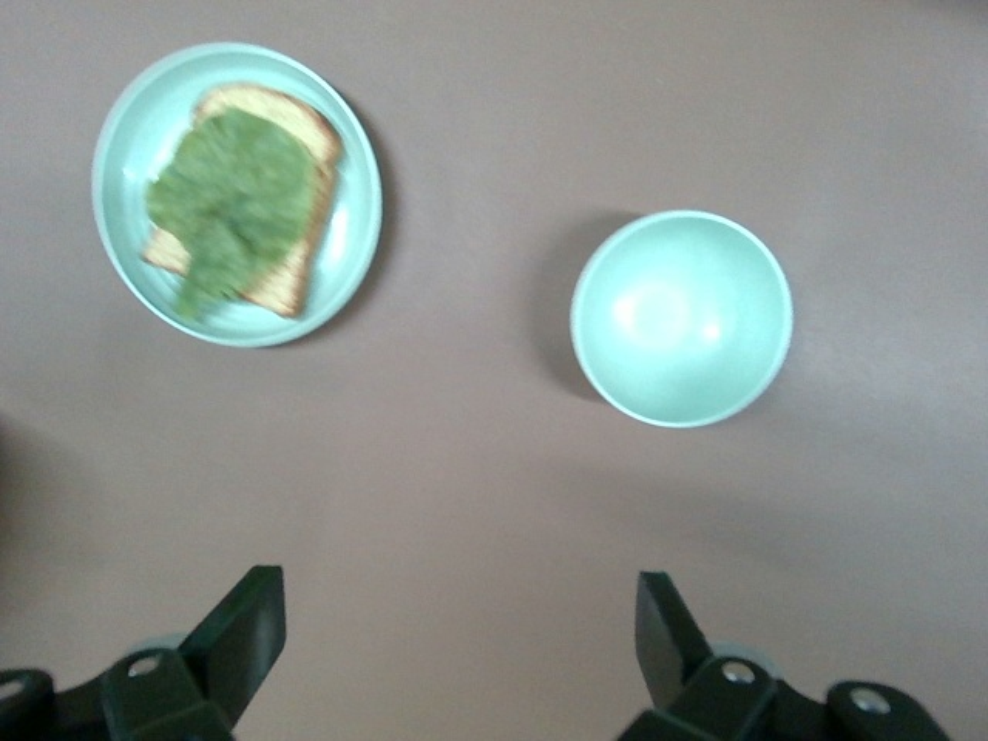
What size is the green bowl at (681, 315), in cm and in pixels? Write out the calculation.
True span ≈ 13.7 cm
Opposite edges: (571, 318), (792, 318)
Apparent span = 792 - 571 = 221 px
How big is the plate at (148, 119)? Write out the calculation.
True span ≈ 20.2 cm
Opposite edges: (237, 43), (237, 346)
Apparent span = 346 - 43 = 303 px
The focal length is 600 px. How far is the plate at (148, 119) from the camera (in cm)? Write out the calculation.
Distance = focal length × true span / apparent span = 600 × 20.2 / 303 = 40.0 cm
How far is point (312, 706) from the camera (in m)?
0.483
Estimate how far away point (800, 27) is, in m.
0.397
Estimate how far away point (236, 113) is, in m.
0.390
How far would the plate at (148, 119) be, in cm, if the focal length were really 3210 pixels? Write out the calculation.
Distance = focal length × true span / apparent span = 3210 × 20.2 / 303 = 214.0 cm
